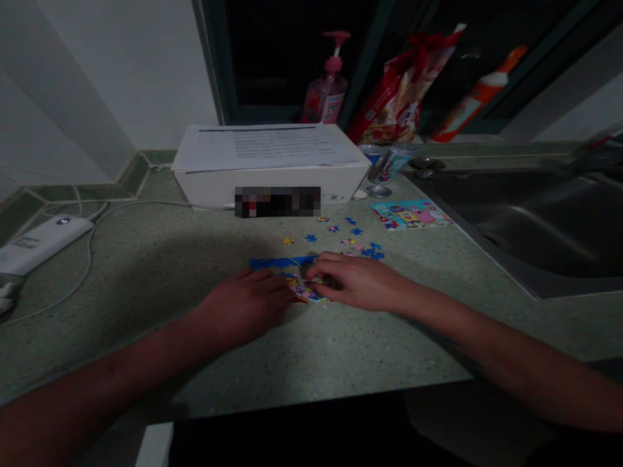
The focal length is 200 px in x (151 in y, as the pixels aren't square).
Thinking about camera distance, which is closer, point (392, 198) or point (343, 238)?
point (343, 238)

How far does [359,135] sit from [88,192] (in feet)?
2.204

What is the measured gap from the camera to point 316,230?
407 millimetres

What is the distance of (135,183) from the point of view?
39.8 centimetres

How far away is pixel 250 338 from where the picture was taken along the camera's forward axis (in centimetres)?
21.8

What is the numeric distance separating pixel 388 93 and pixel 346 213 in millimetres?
373

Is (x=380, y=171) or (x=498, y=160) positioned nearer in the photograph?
(x=380, y=171)

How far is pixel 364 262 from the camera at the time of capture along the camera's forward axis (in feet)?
0.915

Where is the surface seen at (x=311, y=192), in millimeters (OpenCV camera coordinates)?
(-1, -108, 405)

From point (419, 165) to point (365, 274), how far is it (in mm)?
529

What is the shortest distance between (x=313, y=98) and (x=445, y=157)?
474 millimetres

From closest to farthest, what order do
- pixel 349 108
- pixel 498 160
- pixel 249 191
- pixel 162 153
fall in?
pixel 249 191 → pixel 162 153 → pixel 349 108 → pixel 498 160

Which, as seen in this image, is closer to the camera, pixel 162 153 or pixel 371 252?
pixel 371 252

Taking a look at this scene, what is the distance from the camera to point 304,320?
285mm

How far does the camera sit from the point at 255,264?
1.072ft

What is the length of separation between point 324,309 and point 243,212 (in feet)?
0.864

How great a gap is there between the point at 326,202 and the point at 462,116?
0.493 m

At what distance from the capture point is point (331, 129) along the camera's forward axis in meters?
0.465

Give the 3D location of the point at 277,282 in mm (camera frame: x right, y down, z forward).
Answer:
(-44, 82, 253)

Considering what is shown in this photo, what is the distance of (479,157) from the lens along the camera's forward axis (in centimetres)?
72.2

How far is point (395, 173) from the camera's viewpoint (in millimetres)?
514

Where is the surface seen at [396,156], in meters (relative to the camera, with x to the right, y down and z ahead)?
(0.182, -0.224, 0.481)

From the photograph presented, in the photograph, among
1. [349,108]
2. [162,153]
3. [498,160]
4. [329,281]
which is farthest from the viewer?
[498,160]
